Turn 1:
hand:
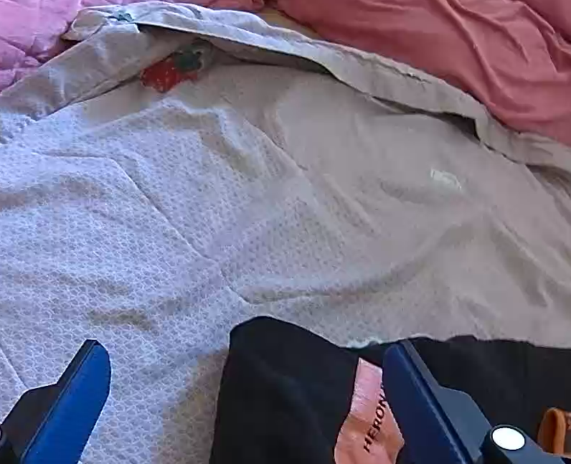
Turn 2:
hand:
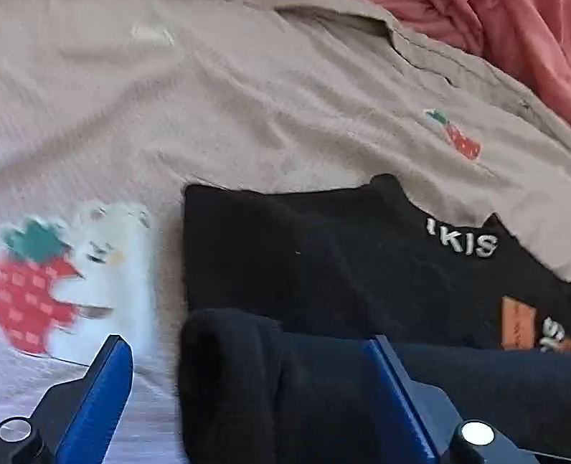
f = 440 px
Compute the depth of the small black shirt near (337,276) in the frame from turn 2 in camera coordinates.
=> 218 mm.
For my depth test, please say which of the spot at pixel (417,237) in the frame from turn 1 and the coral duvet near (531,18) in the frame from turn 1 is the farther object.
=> The coral duvet near (531,18) in the frame from turn 1.
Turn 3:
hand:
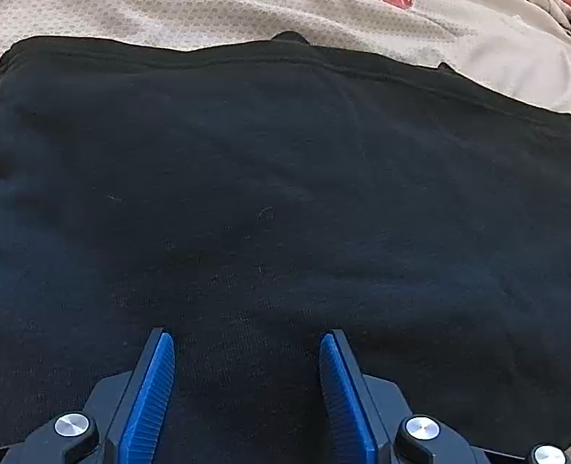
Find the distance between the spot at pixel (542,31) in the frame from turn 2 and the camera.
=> 552 mm.
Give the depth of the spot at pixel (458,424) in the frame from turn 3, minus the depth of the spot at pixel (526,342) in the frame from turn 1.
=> -143 mm.
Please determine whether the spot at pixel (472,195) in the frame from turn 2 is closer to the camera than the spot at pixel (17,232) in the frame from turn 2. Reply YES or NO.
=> NO.
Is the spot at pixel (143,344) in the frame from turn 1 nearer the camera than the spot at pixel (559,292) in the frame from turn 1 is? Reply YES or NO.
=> YES.
